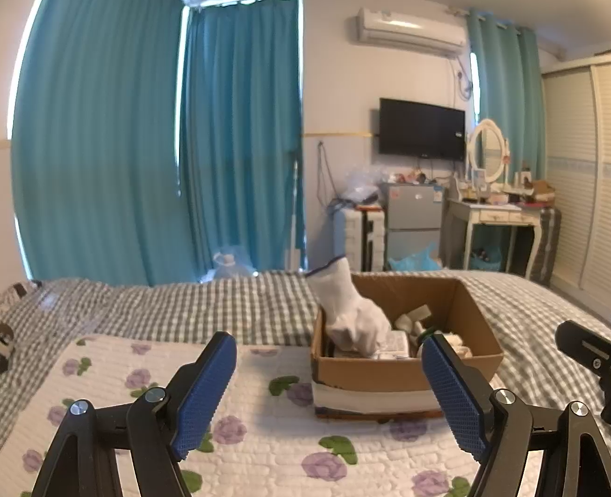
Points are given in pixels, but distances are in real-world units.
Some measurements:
pixel 347,102 / pixel 298,320 distance: 1.91 m
lens-to-pixel 516,207 distance: 1.69 m
pixel 210,374 or pixel 427,31 farther away: Pixel 427,31
distance from camera to pixel 423,159: 2.01 m
deeper object, pixel 341,59 vs pixel 298,320: Pixel 341,59
pixel 347,102 range from camera: 1.94 m
